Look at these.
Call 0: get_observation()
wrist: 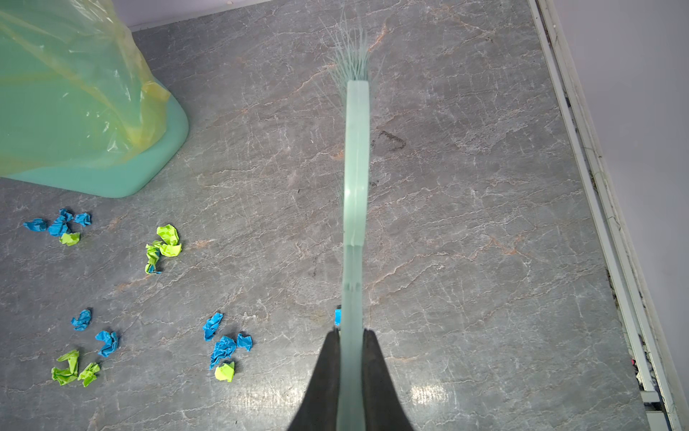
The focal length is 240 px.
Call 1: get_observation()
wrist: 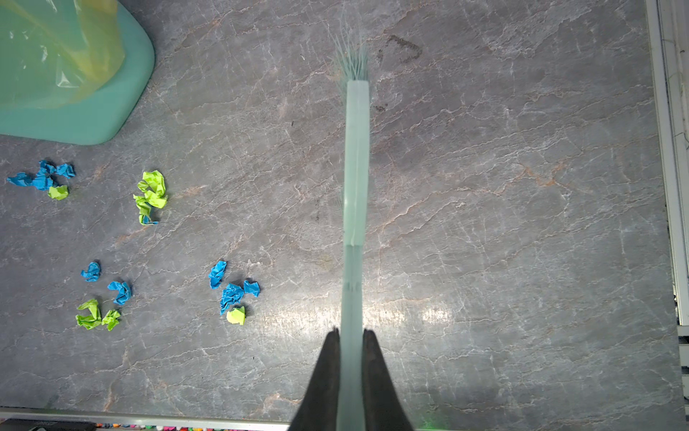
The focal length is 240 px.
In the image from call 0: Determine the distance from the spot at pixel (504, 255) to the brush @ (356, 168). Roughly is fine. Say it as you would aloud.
twenty-nine centimetres
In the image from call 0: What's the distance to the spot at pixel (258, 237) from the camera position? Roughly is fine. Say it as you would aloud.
thirty-five centimetres
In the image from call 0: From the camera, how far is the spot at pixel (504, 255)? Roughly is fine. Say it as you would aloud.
thirty centimetres
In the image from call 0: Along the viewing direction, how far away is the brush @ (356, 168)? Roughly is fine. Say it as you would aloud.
ten centimetres
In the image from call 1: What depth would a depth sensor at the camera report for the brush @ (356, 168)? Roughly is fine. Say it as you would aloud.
ten centimetres
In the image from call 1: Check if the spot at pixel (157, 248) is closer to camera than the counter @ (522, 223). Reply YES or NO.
NO
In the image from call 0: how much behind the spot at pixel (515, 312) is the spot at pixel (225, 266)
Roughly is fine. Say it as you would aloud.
six centimetres
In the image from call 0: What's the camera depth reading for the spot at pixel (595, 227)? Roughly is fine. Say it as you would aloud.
twenty-nine centimetres
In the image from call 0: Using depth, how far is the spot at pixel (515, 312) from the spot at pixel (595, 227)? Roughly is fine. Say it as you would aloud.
fourteen centimetres
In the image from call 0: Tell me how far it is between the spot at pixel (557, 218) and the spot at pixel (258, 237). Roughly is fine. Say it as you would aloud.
forty centimetres
